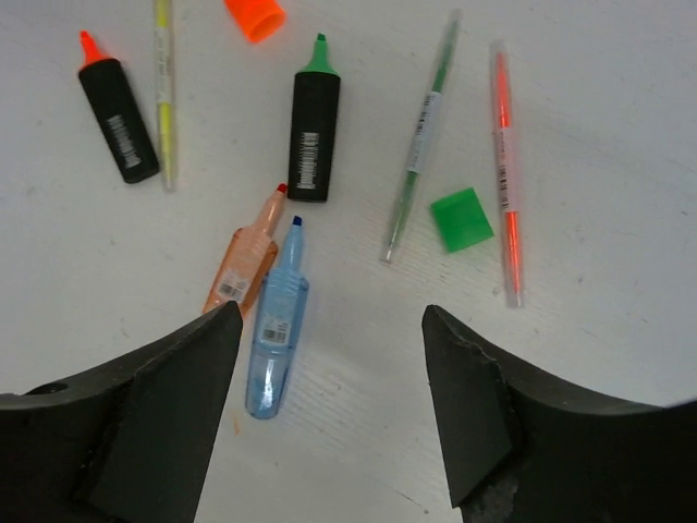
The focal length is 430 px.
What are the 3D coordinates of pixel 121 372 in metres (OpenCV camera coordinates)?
(-0.046, 0.021, 0.086)

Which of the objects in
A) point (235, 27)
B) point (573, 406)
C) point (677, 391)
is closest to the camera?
point (573, 406)

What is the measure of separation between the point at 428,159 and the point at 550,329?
0.120m

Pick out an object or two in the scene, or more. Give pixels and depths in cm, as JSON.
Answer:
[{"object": "blue pen", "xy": [274, 338], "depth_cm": 24.0}, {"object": "peach pen", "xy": [244, 257], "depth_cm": 24.5}, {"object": "green thin pen", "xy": [419, 136], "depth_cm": 24.6}, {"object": "yellow thin pen", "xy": [163, 87], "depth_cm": 25.9}]

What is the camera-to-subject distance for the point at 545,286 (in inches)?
9.50

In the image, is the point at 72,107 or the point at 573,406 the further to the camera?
the point at 72,107

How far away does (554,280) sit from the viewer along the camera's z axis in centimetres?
24.1

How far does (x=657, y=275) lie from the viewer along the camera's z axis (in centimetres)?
23.6

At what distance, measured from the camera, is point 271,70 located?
261mm

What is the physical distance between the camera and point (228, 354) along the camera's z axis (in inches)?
5.34

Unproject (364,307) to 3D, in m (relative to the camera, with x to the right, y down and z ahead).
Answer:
(0.009, 0.023, 0.250)

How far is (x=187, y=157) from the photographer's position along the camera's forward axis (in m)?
0.263

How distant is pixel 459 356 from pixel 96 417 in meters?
0.076

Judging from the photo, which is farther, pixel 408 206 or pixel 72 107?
pixel 72 107

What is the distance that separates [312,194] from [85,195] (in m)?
0.148

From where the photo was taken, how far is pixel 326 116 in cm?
24.3

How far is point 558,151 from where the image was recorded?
0.799 ft

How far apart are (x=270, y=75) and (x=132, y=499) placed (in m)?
0.244
